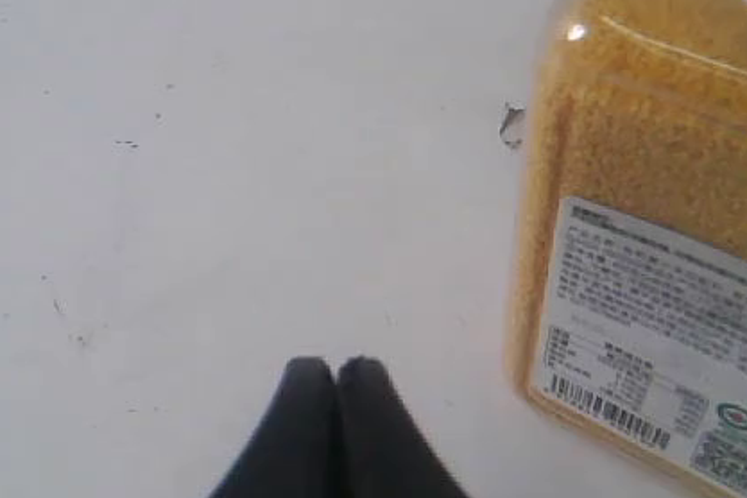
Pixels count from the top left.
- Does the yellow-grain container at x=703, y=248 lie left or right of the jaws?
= right
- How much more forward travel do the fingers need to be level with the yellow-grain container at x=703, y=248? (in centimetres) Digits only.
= 3.7
